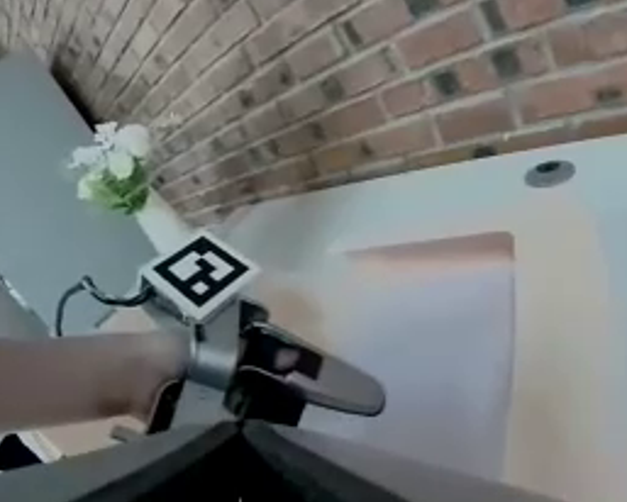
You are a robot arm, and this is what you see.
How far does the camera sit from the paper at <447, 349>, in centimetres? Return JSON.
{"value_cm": 29.0}
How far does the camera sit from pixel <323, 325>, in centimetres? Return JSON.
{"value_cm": 40.2}
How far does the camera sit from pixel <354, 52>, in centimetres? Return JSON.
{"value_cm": 51.9}
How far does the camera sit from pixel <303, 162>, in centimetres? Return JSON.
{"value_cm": 73.5}
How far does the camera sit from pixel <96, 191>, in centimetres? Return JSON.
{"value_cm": 53.9}
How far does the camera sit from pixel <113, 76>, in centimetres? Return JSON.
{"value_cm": 86.7}
